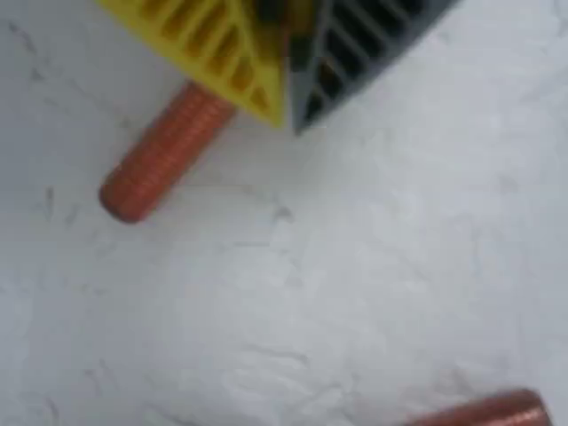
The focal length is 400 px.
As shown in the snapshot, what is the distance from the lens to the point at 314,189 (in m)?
0.146

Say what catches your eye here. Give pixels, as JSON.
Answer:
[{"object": "bolt", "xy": [164, 155]}]
